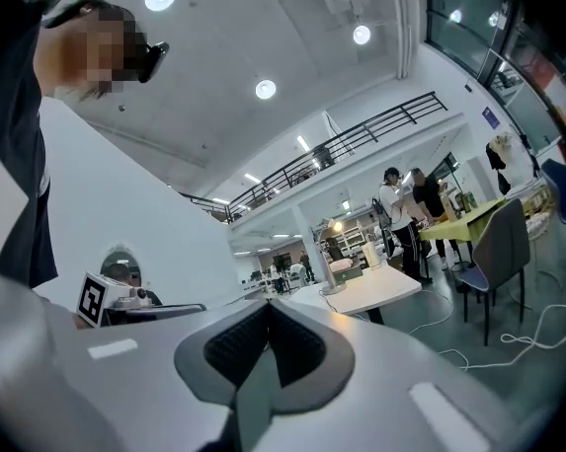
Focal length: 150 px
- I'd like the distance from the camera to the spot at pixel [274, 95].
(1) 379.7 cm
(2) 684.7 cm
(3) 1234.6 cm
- (1)
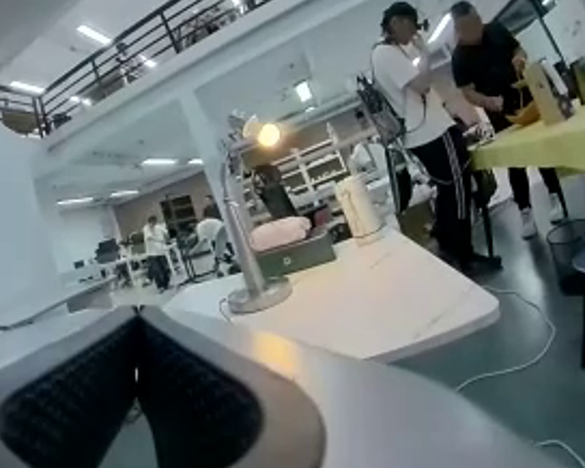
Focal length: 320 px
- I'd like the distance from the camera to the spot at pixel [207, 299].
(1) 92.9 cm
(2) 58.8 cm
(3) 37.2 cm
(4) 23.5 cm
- (1)
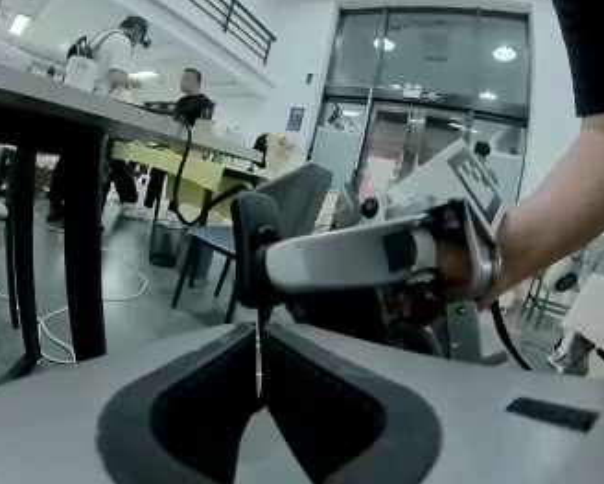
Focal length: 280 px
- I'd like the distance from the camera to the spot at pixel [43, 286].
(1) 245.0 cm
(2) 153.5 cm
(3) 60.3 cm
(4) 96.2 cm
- (4)
